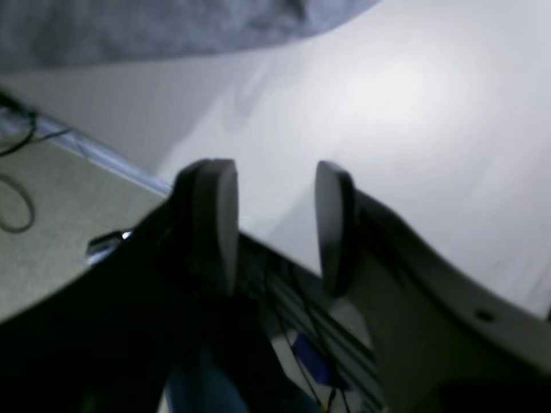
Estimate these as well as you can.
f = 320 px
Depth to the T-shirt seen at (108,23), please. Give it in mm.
Approximately 172mm.

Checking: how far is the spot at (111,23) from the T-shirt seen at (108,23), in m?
Best guess: 0.001m.

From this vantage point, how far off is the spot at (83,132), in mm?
Maybe 181mm.

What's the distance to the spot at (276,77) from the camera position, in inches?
Roughly 8.8in.

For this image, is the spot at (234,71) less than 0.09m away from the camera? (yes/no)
No.

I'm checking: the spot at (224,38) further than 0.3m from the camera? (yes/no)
No.

